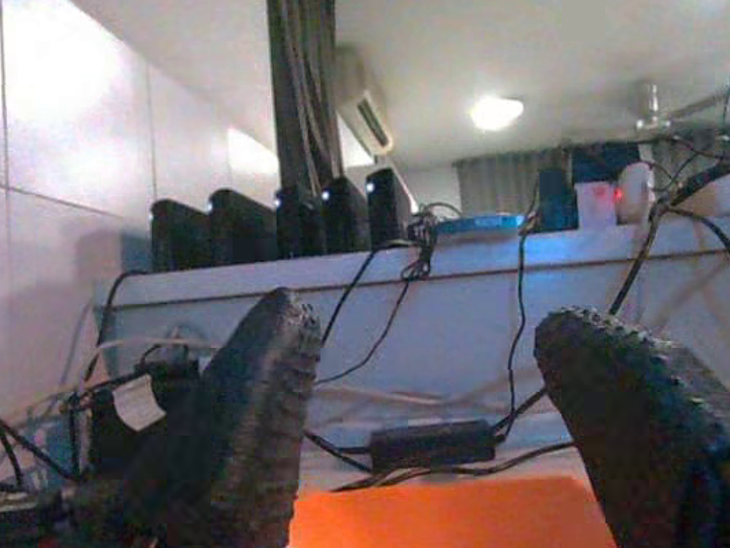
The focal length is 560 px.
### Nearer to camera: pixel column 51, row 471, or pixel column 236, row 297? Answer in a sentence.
It's pixel column 51, row 471.

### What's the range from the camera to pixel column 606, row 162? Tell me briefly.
Around 25.4 in.

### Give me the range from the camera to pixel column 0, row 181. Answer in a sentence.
It's about 23.9 in away.

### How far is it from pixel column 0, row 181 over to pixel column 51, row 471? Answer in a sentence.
That's roughly 12.3 in.

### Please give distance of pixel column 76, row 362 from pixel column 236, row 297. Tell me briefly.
Estimated: 7.9 in.

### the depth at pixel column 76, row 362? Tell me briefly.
26.5 in, roughly.

